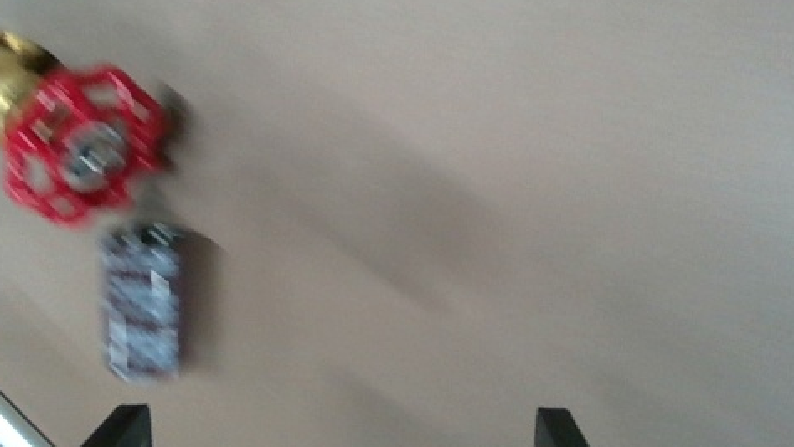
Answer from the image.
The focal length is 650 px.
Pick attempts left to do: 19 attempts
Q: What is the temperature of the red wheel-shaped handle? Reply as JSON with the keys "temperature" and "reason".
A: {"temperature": null, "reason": "A photo can't show how warm or cold the handle is, so I can't tell."}
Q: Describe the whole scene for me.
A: A plain beige-grey surface fills most of the view, with soft shadows across it. At the left are a red wheel-shaped handle with a brass-coloured part beside it and, below that, a blurry patterned object in bluish and dark tones. Two dark gripper tips show along the bottom edge.
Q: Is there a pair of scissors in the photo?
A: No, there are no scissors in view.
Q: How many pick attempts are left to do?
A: 19 attempts
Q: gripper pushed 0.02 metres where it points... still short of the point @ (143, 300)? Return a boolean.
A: true
